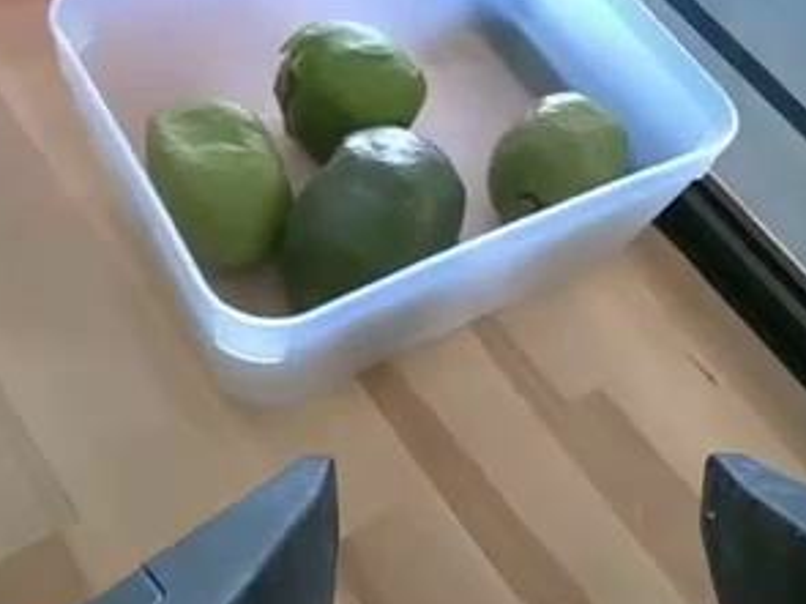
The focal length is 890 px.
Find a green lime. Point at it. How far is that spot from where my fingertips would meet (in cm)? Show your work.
Where the fingertips would meet: at (539, 492), depth ≈ 10.9 cm
Green lime: at (214, 170), depth ≈ 26.0 cm
Ahead = object depth - fingertip depth = 26.0 - 10.9 = 15.1 cm
Right of the fingertips ≈ -8.0 cm
Down from the fingertips ≈ -6.8 cm
Distance = √(ahead² + right² + down²) = √(15.1² + (-8.0)² + (-6.8)²) = 18.4 cm
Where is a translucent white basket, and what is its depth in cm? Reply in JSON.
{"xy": [520, 23], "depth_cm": 34.9}
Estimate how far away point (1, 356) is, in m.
0.259
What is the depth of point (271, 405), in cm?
27.0
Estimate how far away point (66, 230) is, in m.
0.284
